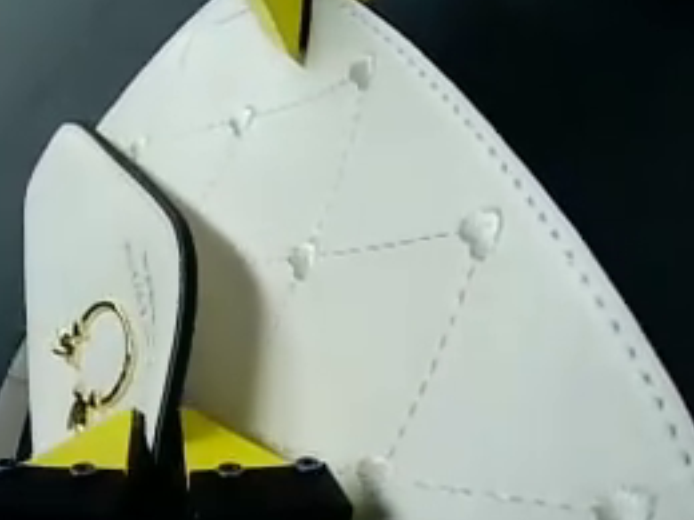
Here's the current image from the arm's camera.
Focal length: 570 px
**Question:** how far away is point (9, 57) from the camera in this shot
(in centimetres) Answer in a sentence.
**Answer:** Relative to the camera, point (9, 57) sits at a depth of 43.8 cm.

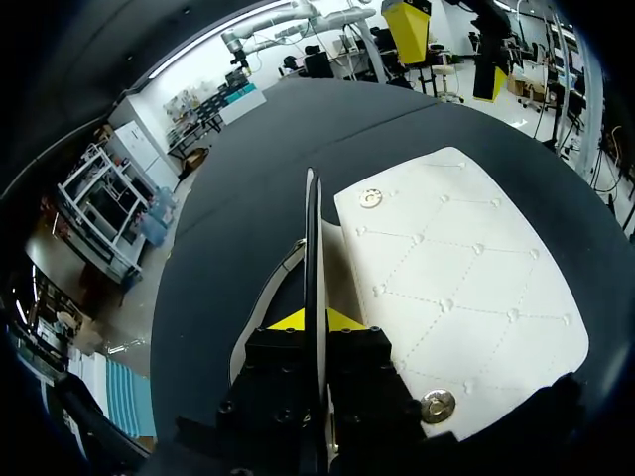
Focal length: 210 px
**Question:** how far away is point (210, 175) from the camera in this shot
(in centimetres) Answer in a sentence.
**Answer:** Relative to the camera, point (210, 175) sits at a depth of 54.2 cm.

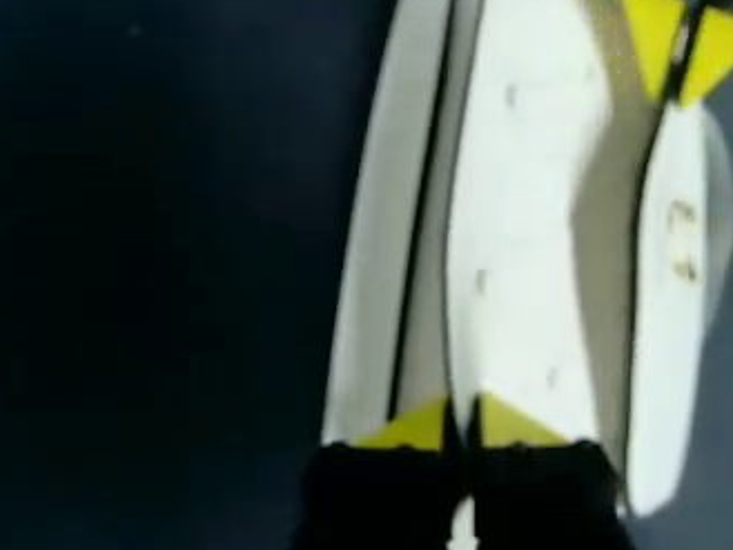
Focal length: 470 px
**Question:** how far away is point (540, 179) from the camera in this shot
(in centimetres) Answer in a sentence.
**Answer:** Relative to the camera, point (540, 179) sits at a depth of 11.5 cm.

